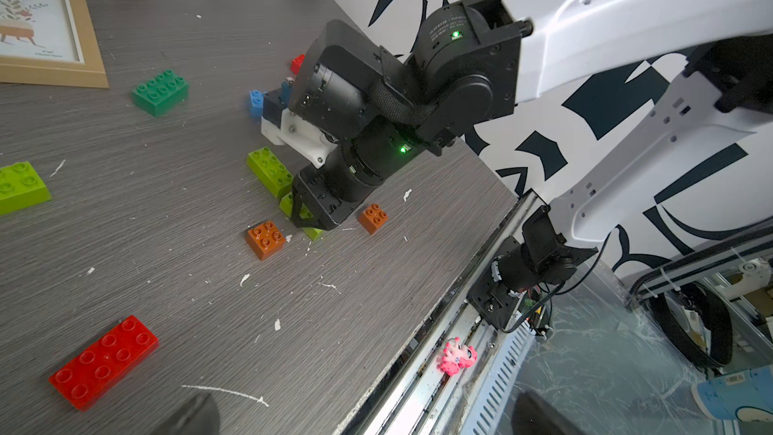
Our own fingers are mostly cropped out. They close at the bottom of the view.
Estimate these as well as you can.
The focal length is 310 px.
By how much, and which way, is the lime brick near (264,163) off to the side of the gripper? Answer in centimeters. Answer in JSON. Use signs: + is right. Answer: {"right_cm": -12.7}
How close are the fingertips to the orange-brown brick near (264,238), distance-wise? Answer in centimeters. Answer in JSON. Answer: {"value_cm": 28.8}
gripper pushed 70 cm where it points... still short of the lime brick near (264,163)? Answer in JSON. Answer: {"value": false}
